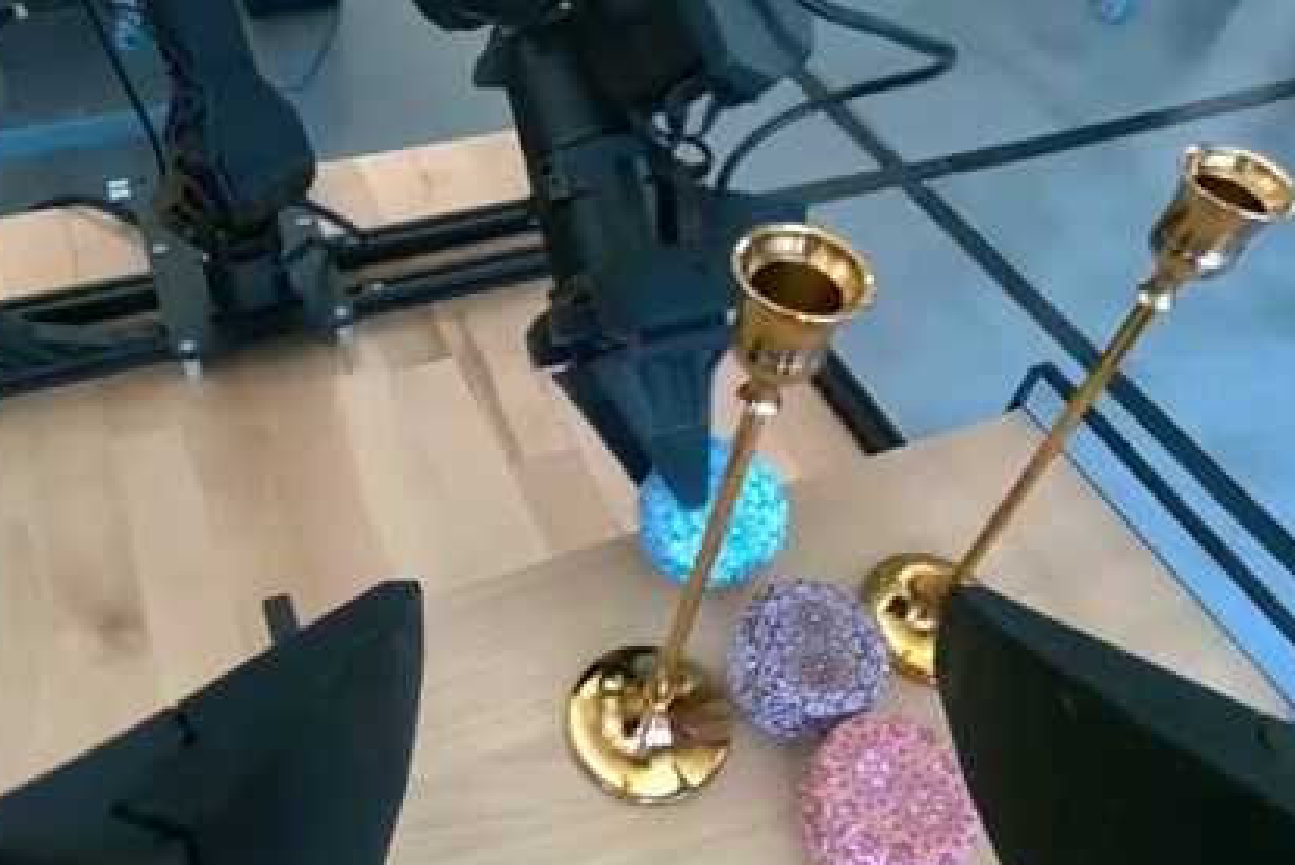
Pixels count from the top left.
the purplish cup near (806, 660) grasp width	2.4 inches
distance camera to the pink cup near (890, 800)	14.2 inches
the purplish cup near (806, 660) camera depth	15.6 inches
